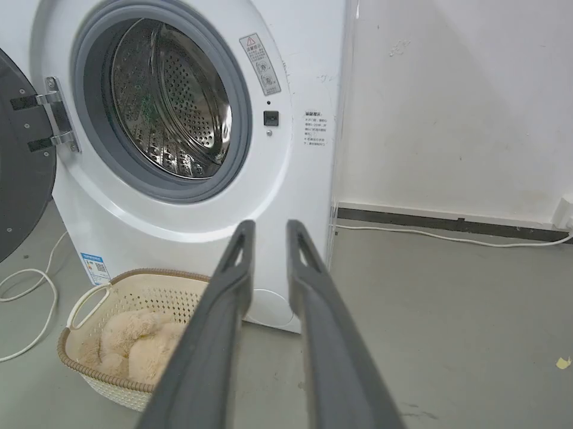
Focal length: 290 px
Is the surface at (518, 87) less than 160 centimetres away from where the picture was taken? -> Yes.
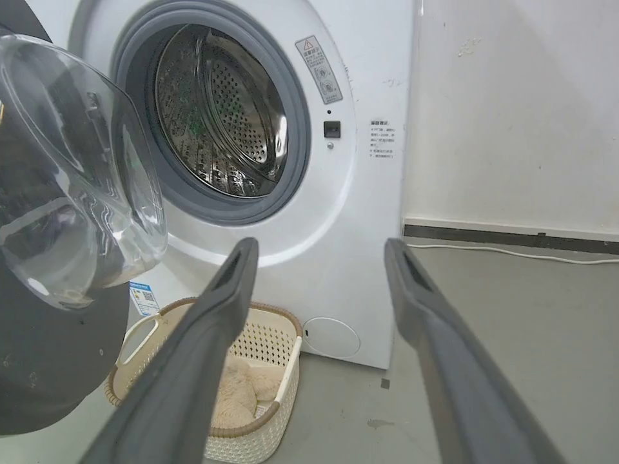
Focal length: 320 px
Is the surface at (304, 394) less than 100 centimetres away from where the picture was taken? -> Yes.
